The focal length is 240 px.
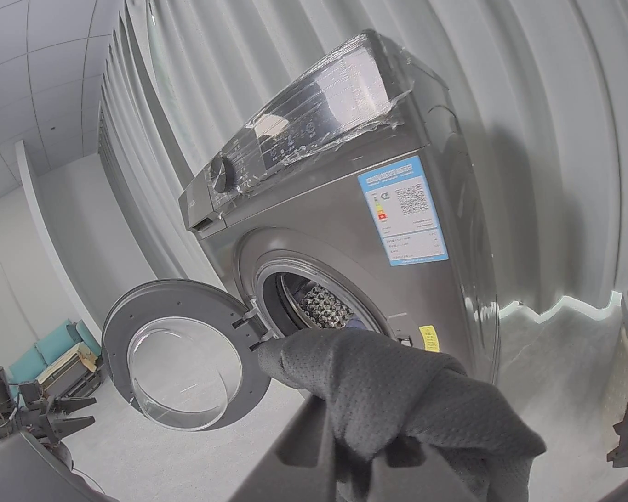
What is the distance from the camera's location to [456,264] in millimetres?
217

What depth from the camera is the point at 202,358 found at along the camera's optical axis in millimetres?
541

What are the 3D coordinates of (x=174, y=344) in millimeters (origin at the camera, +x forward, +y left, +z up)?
(517, 339, -221)

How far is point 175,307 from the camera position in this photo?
0.512 metres

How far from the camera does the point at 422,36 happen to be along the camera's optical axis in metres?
0.483

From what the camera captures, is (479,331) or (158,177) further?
(158,177)

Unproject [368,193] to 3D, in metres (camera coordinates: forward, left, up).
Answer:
(0.236, -0.055, 0.059)

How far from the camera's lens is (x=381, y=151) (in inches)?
8.09

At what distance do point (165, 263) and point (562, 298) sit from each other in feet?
10.896

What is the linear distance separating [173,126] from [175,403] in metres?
1.423

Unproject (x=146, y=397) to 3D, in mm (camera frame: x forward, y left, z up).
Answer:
(509, 454, -382)

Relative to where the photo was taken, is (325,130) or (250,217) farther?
(250,217)

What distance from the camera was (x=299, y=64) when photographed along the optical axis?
73.5 cm

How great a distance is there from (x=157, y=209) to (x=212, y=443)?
6.190 ft

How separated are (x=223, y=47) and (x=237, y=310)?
1.152 metres

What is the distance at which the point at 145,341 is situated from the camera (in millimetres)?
496

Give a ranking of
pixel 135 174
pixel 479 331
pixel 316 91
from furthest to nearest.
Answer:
1. pixel 135 174
2. pixel 479 331
3. pixel 316 91

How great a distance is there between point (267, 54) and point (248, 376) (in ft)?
3.824

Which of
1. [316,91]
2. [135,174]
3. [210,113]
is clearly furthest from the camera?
[135,174]

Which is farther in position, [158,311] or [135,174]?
[135,174]

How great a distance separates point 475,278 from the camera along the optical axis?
0.851 ft

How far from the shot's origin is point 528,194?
509 millimetres

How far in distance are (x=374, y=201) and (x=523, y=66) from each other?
665 mm
